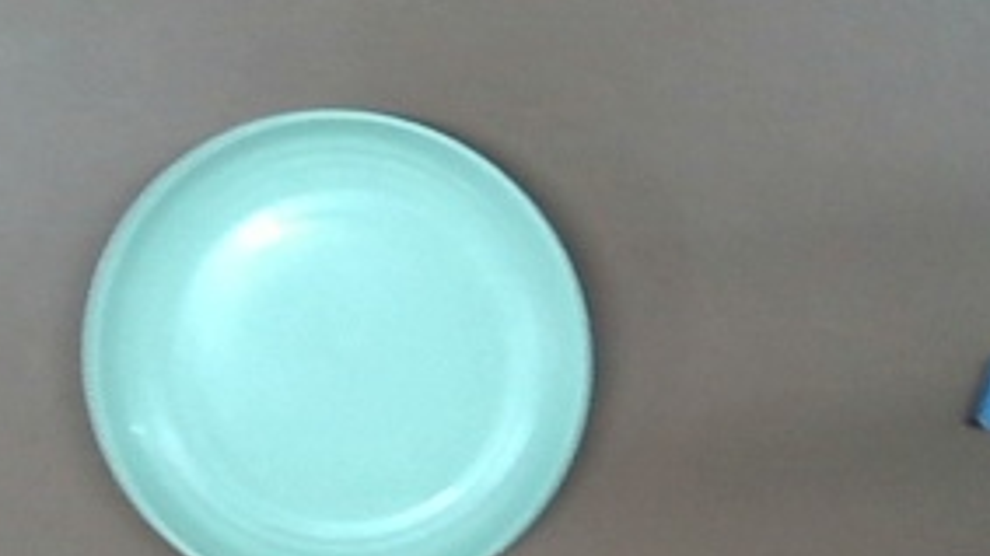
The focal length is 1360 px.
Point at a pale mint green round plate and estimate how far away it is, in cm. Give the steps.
Location: (334, 340)
Opposite edges: (85, 358), (589, 358)
Size in pixels = 589 − 85 = 504 px
True size ≈ 20.0 cm
Depth = focal length × true size ÷ size in pixels = 1360 × 20.0 ÷ 504 = 54.0 cm
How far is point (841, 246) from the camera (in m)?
0.55
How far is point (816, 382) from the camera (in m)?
0.56
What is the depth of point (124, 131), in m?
0.54
